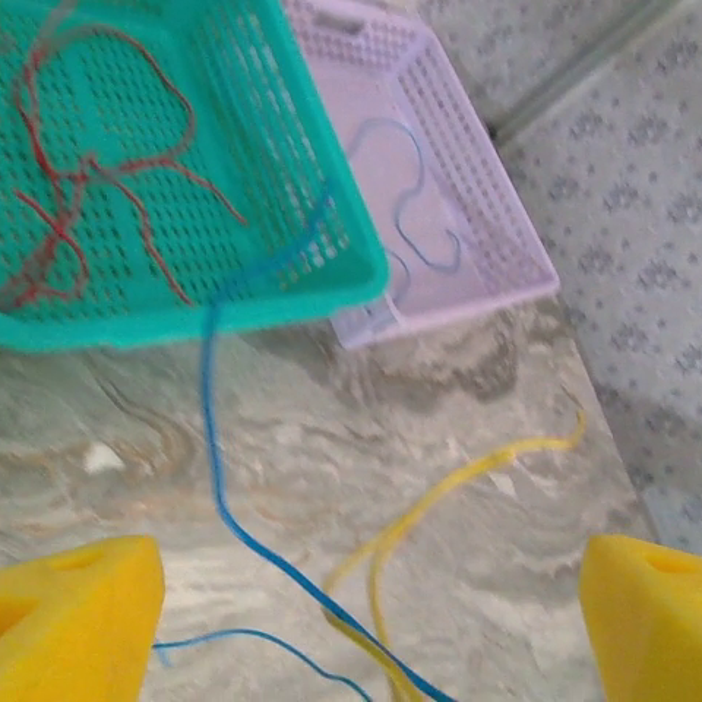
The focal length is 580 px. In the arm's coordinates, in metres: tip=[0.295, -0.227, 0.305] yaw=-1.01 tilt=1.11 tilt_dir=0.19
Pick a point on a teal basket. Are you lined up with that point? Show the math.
Teal basket: at (265, 145)
Spot straight below the gripper: (44, 651)
Gap right in the image: about 0.053 m
Gap up in the image: about 0.353 m
Image right, in the arm's axes = (cos(yaw), sin(yaw)) = (cos(-1.01), sin(-1.01)) = (0.532, -0.847)
Image up, in the arm's axes = (-sin(yaw), cos(yaw)) = (0.847, 0.532)
Move = gap right * image right + gap up * image up = 0.053 * (0.532, -0.847) + 0.353 * (0.847, 0.532) = (0.327, 0.143) m
Target = tip + move = (0.295, -0.227) + (0.327, 0.143) = (0.622, -0.084) m
Distance to move = sqrt(0.327^2 + 0.143^2) = 0.357 m
Lined up (within 0.02 m)? 0.357 >= 0.02, so no
